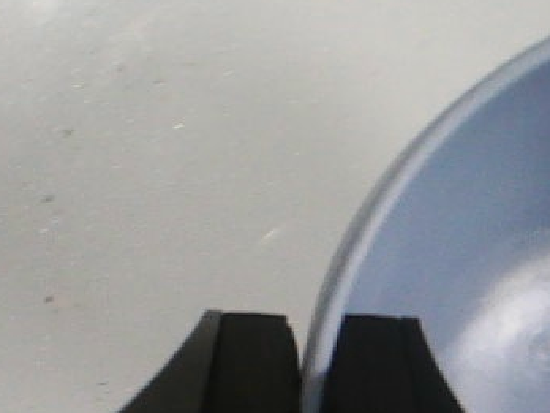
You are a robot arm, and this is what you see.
How far away does the point at (75, 334) sit from the point where this was shot, in centimetres? Round it. Tell me briefly.
Measured from the camera, the point at (75, 334) is 27 cm away.

From the camera, how far is the point at (229, 103), in centimetres? Round it. Tell me briefly.
The point at (229, 103) sits 28 cm from the camera.

What is the distance between the camera and the point at (527, 209), in centimetres? Round it. Tell me briefly.
The distance between the lens and the point at (527, 209) is 15 cm.

